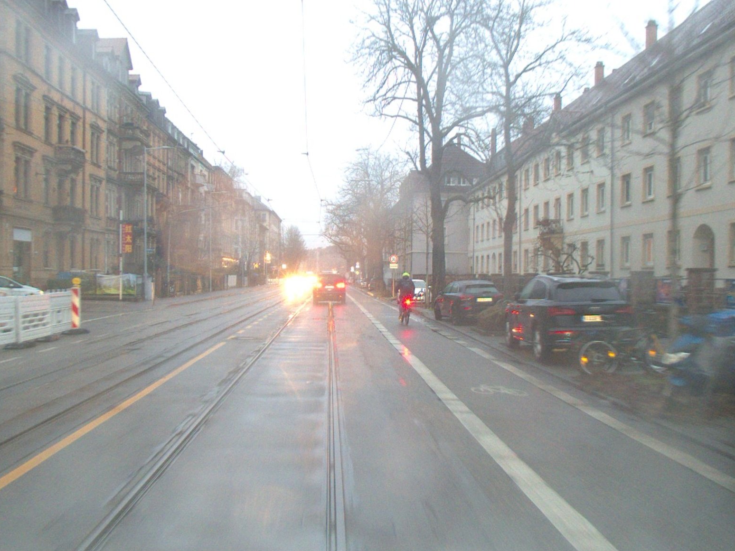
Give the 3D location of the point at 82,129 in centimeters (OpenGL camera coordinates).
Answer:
(-1951, 954, -5205)

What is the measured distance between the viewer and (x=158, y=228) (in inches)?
2993

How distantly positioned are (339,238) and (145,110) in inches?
967

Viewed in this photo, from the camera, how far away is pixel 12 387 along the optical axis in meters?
10.7

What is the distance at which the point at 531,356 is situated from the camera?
16.4m

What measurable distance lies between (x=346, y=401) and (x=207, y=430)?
2.41m

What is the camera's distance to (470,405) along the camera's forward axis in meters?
9.81

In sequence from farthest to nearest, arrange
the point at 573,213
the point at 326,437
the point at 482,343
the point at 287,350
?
the point at 573,213
the point at 482,343
the point at 287,350
the point at 326,437

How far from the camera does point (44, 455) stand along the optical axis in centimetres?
659

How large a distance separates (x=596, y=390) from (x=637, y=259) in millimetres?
26723

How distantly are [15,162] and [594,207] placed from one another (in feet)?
105

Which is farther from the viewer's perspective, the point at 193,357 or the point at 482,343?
the point at 482,343

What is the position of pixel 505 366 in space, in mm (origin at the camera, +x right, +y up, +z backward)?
(2586, -1631, -14465)

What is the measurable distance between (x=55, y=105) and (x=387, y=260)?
24373mm

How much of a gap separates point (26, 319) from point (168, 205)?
61184 millimetres

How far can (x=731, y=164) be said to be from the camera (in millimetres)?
29171

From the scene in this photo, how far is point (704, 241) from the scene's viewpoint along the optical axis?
31962 millimetres

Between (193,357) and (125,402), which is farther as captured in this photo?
(193,357)

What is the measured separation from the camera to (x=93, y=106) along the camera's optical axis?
53.9 m

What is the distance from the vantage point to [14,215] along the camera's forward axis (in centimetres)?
3992

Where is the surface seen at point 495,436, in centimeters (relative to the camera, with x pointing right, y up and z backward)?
(130, -156, -784)

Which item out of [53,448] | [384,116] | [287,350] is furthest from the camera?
[384,116]

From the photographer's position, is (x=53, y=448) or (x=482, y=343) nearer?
(x=53, y=448)
